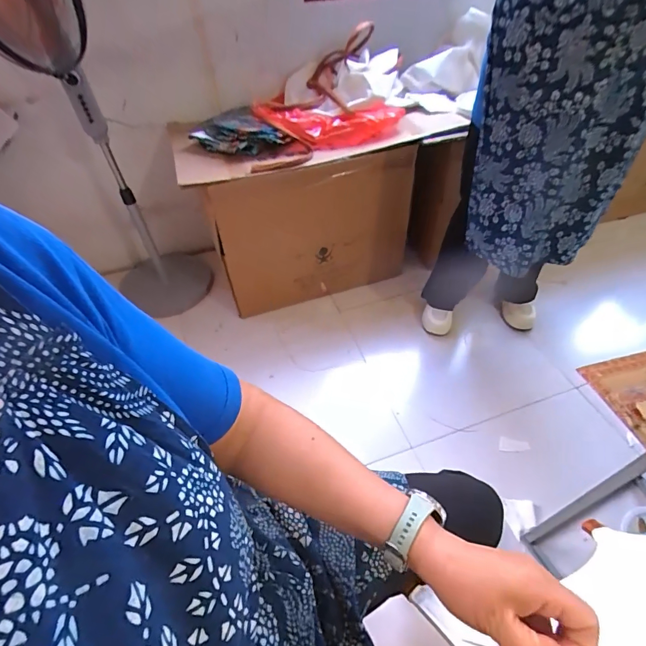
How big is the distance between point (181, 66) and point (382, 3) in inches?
41.75

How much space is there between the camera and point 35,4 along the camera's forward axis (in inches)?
35.01

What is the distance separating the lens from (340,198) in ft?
4.181

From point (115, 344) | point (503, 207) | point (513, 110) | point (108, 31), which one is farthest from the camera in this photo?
point (108, 31)

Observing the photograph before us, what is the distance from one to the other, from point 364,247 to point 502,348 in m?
0.638

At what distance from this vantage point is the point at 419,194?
1528 mm

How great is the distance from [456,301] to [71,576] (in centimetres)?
139.0

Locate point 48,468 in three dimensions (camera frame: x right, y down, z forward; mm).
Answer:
(-131, 69, 183)

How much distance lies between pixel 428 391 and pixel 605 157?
806 millimetres

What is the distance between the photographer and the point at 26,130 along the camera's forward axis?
131.3cm

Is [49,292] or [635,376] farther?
[635,376]

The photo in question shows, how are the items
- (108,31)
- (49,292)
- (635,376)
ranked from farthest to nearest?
1. (108,31)
2. (635,376)
3. (49,292)

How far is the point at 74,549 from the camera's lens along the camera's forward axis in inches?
7.20

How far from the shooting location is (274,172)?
1.184 m

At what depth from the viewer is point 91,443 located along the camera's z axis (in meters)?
0.203

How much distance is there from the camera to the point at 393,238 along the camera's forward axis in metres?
1.502

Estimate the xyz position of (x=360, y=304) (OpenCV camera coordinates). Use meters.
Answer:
(0.150, -0.074, 1.528)

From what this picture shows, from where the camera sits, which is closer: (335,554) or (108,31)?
(335,554)

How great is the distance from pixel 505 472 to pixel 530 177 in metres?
0.808

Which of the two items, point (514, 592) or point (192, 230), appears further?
point (192, 230)

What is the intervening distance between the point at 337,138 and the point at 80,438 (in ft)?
4.129

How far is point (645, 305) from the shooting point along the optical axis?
6.286ft

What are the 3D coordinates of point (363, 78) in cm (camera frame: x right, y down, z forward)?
(14.5, -87.0, 136.7)
